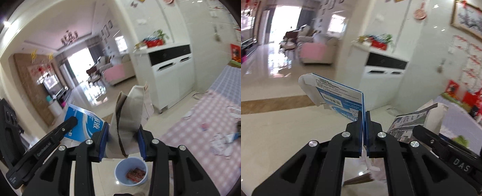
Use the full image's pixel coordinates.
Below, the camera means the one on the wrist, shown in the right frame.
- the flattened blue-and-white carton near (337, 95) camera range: 0.15 metres
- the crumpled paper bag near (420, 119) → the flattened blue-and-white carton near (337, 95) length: 0.14 metres
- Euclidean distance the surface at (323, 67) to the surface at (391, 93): 1.81 metres
